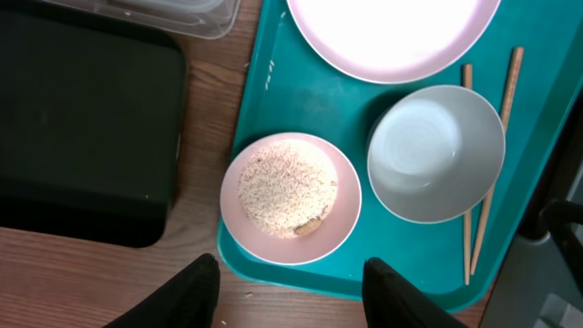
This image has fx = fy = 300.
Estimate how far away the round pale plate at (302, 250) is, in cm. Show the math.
Physical span ≈ 12.1 cm
Edges: (220, 199), (361, 199)
Span in pixels = 361 - 220 = 141 px
Distance from the camera = focal length × physical span / span in pixels = 300 × 12.1 / 141 = 25.7 cm
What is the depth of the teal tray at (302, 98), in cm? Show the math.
Physical span ≈ 30.4 cm
Edges: (240, 108), (544, 164)
Span in pixels = √((544 - 240)² + (164 - 108)²) = 309 px
Distance from the camera = focal length × physical span / span in pixels = 300 × 30.4 / 309 = 29.5 cm
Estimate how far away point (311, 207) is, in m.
0.287
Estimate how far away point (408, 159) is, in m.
0.293
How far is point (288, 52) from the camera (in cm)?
26.6
